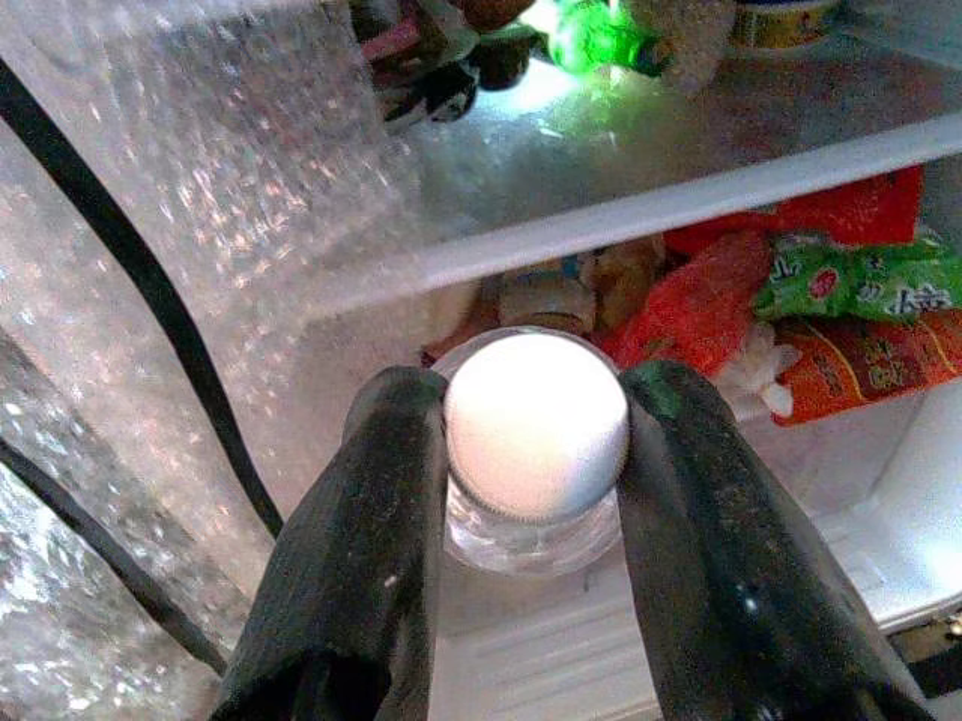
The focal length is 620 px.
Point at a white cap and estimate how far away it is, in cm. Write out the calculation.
Location: (535, 406)
Edge pixels: (531, 334), (542, 521)
Span in the image = √((542 - 531)² + (521 - 334)²) = 187 px
True span ≈ 2.8 cm
Depth = focal length × true span / span in the image = 620 × 2.8 / 187 = 9.3 cm
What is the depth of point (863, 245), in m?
0.459
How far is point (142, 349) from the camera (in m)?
0.216
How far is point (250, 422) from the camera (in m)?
0.275
